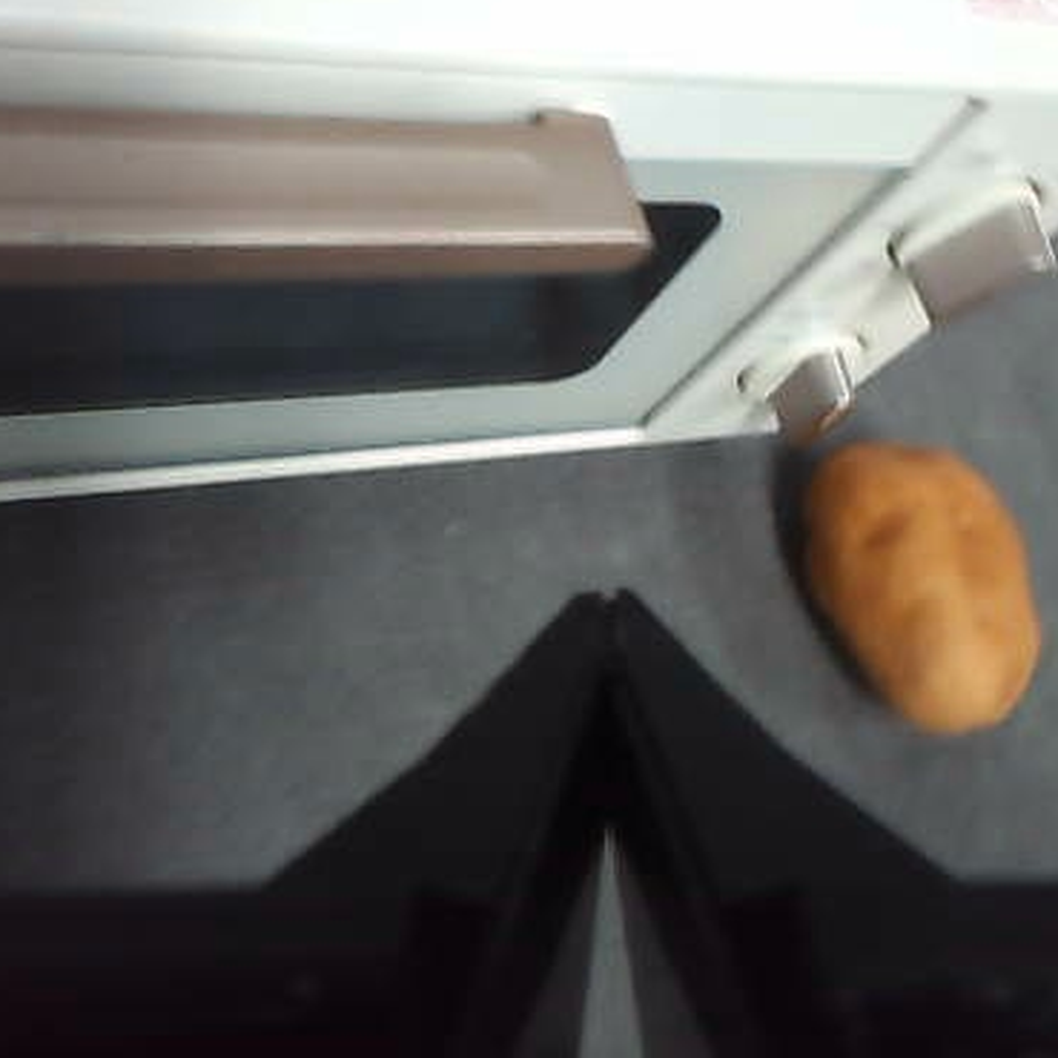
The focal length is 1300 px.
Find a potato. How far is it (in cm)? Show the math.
Location: (918, 580)
Opposite edges: (857, 446), (994, 721)
Span in the image = sqrt((994 - 857)**2 + (721 - 446)**2) = 307 px
Real span ~ 9.5 cm
Distance from the camera = focal length * real span / span in the image = 1300 * 9.5 / 307 = 40.2 cm
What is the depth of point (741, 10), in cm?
24.2
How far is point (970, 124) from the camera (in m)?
0.271
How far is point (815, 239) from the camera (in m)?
0.309
